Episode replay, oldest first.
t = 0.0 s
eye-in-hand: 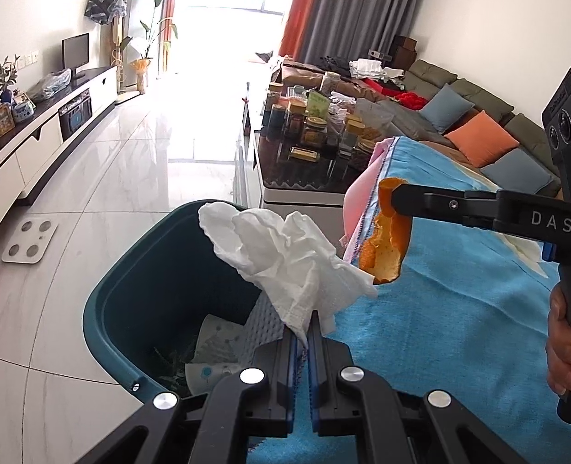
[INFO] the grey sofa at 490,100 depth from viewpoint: 1.590 metres
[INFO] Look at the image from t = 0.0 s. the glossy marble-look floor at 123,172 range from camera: 1.398 metres
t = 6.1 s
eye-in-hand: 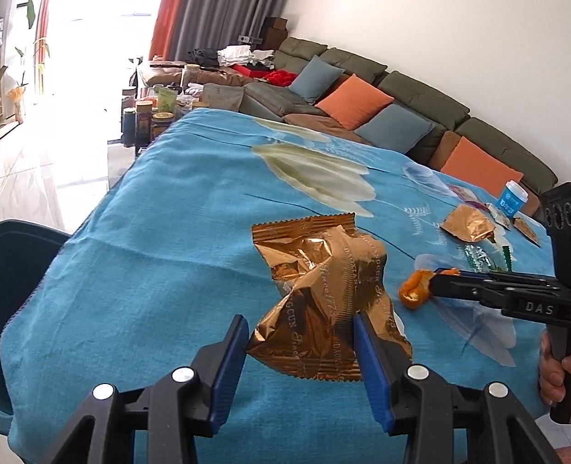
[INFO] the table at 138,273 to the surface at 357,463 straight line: 0.158 metres
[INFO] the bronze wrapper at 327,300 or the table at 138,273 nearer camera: the bronze wrapper
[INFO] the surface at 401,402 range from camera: 0.065 metres
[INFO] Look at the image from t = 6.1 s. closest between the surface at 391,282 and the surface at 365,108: the surface at 391,282
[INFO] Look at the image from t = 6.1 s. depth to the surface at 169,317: 0.134 metres
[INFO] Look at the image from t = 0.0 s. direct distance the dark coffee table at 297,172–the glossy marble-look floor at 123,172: 1.102 metres
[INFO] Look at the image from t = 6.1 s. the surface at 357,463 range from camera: 0.098 metres
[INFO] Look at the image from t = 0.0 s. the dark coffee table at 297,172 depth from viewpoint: 0.886 metres
